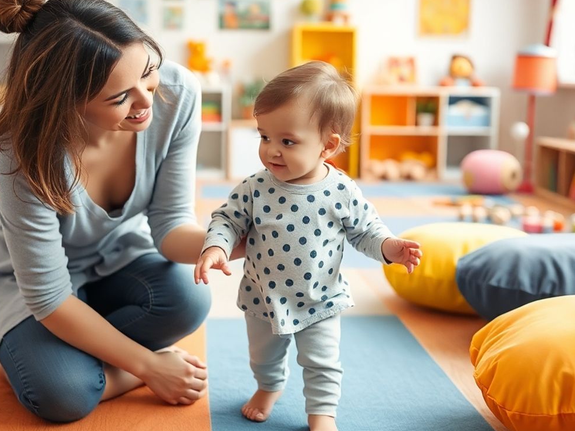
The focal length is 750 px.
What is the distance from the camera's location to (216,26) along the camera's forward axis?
4.92 metres

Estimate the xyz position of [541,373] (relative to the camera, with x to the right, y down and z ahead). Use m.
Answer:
(0.40, 0.25, 1.19)

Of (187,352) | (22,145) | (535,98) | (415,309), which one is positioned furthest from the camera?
(535,98)

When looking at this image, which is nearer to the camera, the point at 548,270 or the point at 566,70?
the point at 548,270

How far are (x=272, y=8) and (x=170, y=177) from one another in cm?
366

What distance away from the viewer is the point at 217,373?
1620 millimetres

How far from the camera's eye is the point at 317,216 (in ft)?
4.14

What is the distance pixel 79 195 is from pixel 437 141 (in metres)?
3.83

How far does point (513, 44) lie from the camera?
16.8ft

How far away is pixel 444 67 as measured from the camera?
5110 millimetres

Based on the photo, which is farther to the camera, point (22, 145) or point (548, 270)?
point (548, 270)

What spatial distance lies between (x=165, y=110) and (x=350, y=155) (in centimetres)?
364

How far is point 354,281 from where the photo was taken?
2.39 metres

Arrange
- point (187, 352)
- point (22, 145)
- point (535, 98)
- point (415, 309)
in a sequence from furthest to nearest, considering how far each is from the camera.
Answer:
point (535, 98) > point (415, 309) > point (187, 352) > point (22, 145)

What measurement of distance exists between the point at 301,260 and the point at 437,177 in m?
3.77

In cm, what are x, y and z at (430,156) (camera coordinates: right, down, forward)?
(95, -39, 501)

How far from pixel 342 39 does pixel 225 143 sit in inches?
42.3

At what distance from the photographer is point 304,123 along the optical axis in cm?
120

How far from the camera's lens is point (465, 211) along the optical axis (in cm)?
346

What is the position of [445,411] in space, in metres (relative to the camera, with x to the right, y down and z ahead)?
(0.30, 0.37, 1.45)

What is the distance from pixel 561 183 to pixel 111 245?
309cm

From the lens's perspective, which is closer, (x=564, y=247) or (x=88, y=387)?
(x=88, y=387)

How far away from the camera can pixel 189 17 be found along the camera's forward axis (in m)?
4.89
